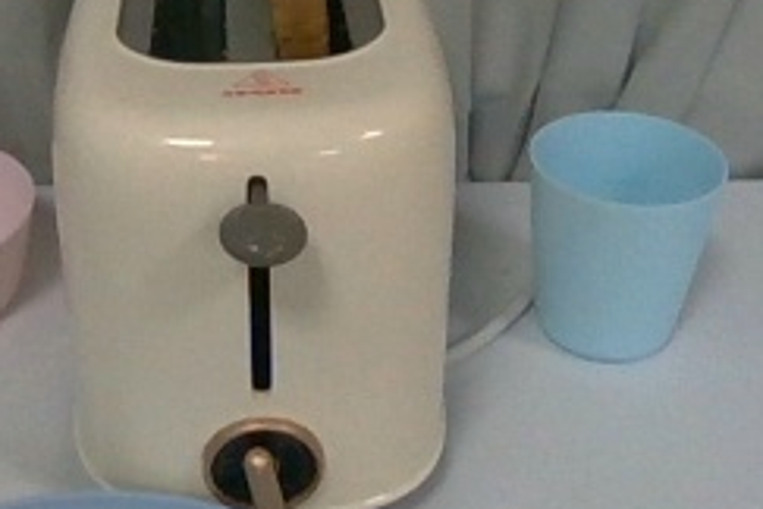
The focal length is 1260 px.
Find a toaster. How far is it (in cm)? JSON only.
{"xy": [252, 202], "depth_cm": 35.2}
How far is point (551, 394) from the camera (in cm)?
49.4
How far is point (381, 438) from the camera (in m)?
0.409
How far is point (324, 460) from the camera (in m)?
0.406
